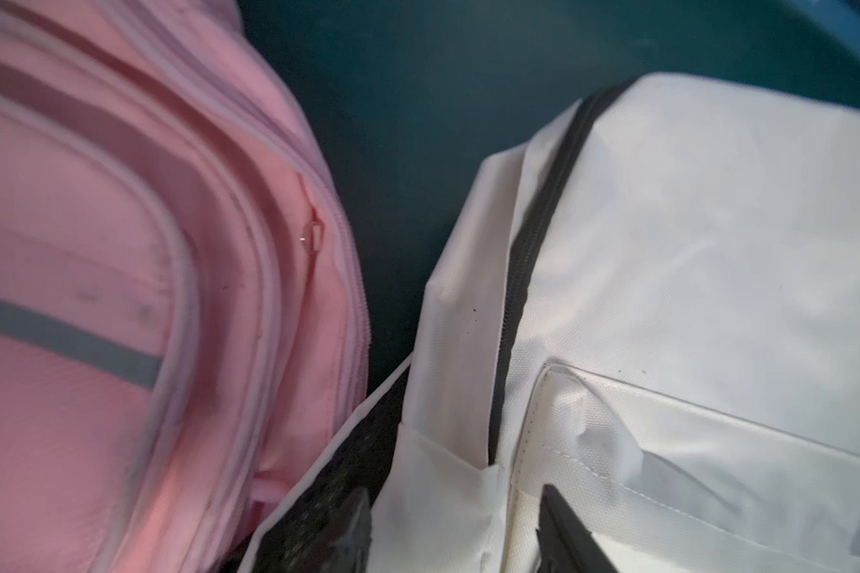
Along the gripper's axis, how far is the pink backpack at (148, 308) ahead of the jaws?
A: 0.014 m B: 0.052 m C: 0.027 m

C

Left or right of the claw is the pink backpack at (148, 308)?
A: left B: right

A

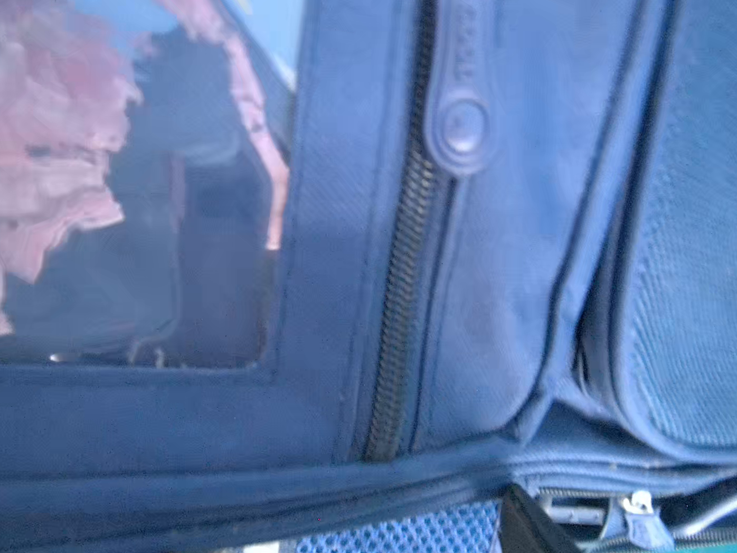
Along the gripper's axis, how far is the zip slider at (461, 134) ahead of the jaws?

0.010 m

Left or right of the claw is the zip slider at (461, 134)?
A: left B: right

B

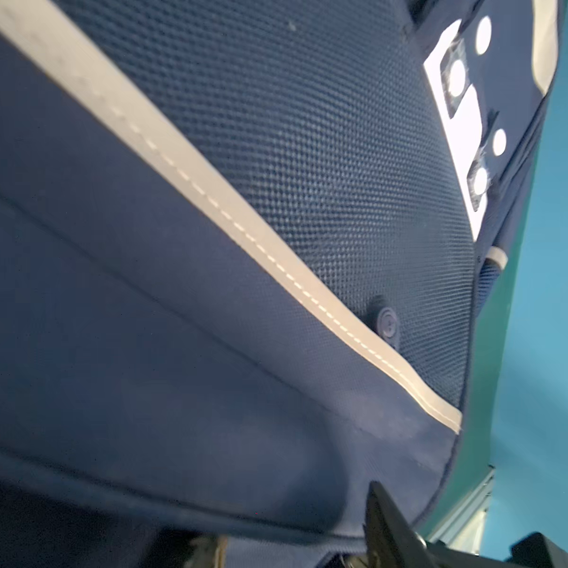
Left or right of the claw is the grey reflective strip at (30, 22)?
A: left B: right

A

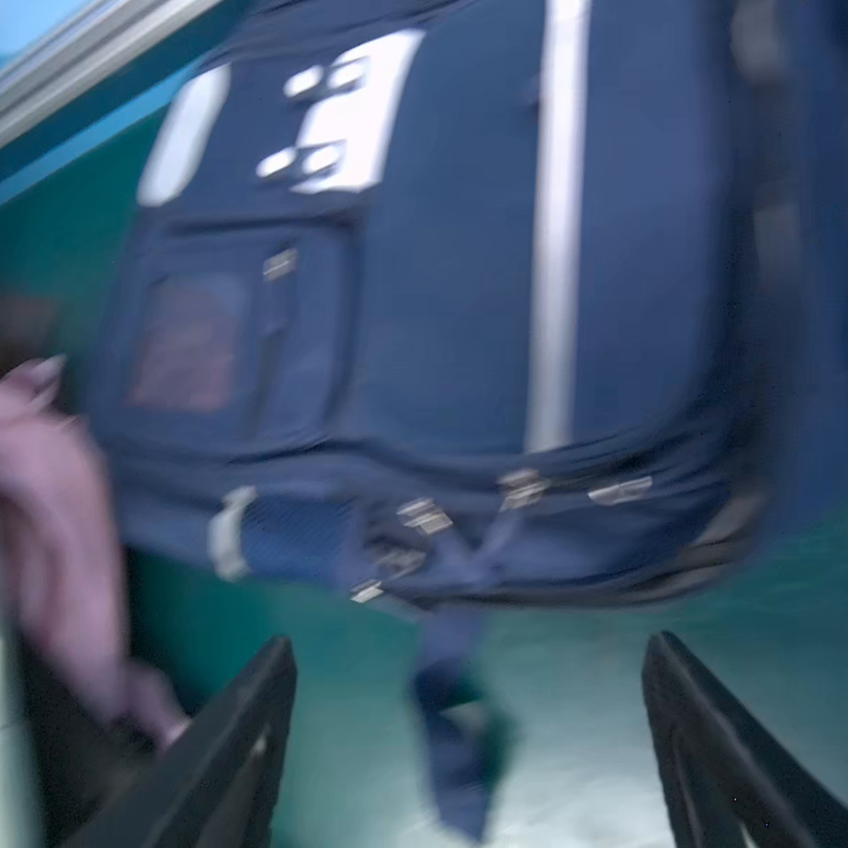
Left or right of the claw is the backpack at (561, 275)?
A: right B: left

A

